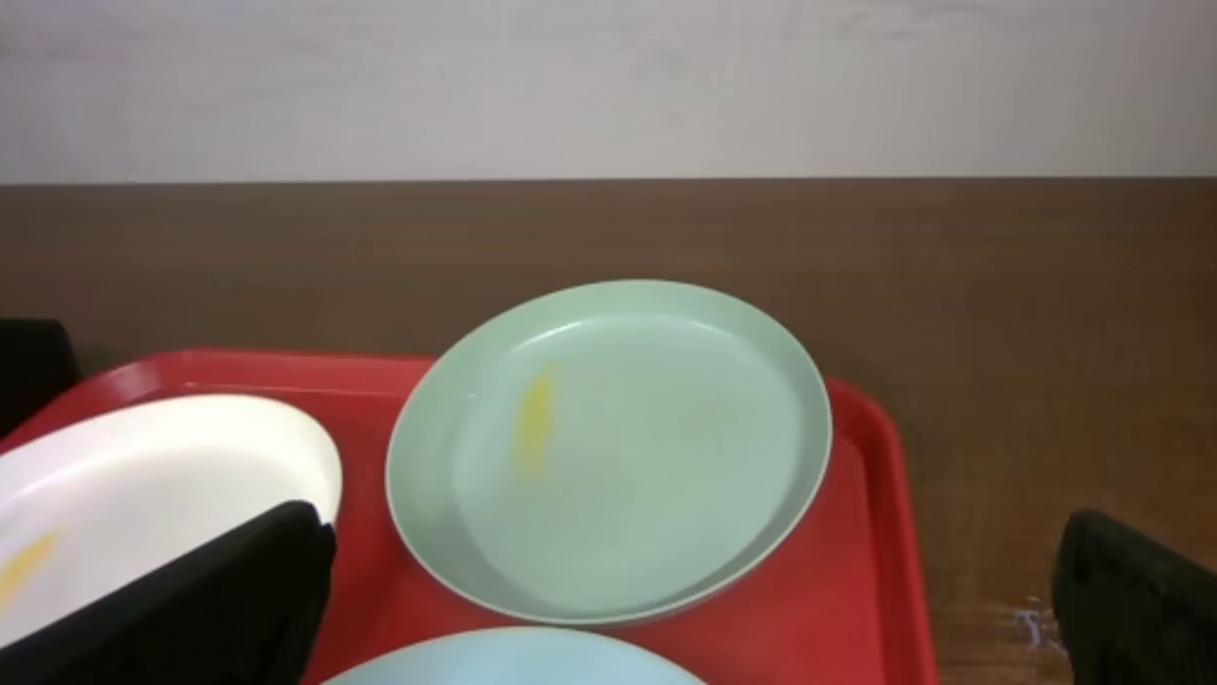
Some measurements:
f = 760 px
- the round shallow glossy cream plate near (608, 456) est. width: 19 centimeters
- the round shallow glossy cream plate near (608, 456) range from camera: 34 centimeters
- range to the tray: 27 centimeters
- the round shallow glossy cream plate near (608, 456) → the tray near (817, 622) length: 11 centimeters
